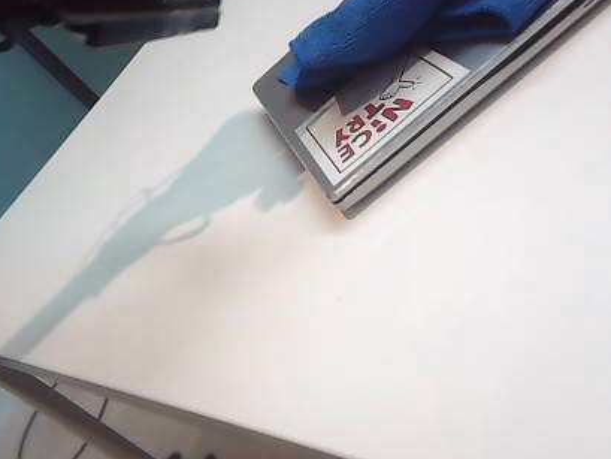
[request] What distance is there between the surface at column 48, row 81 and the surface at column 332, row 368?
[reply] roughly 329.7 centimetres
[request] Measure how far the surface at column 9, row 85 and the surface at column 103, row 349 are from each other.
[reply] roughly 302.7 centimetres
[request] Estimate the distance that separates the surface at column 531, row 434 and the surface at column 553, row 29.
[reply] roughly 21.2 centimetres
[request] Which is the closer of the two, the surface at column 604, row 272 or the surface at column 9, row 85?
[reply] the surface at column 604, row 272
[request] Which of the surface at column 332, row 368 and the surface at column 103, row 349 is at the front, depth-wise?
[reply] the surface at column 332, row 368
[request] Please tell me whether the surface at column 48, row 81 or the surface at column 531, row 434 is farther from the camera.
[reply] the surface at column 48, row 81
